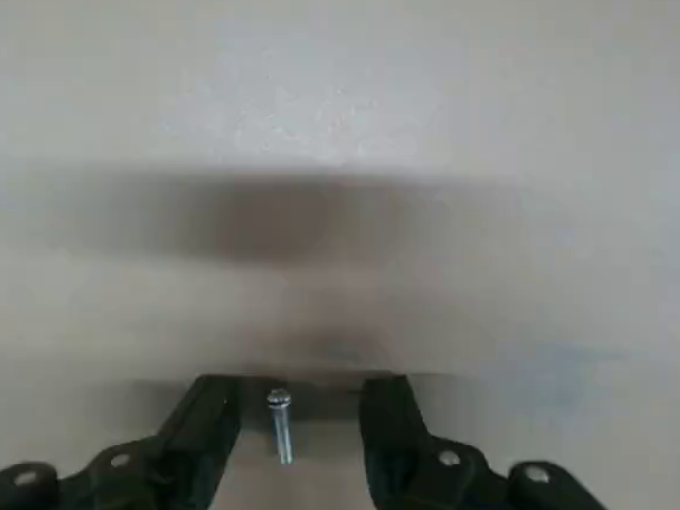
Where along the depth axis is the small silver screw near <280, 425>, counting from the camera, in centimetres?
16.0 cm, roughly.
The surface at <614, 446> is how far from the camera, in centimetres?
17.6 cm, roughly.
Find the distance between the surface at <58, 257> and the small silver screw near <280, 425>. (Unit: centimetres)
Around 9.4 cm.
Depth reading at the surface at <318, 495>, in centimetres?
Roughly 17.1 cm.
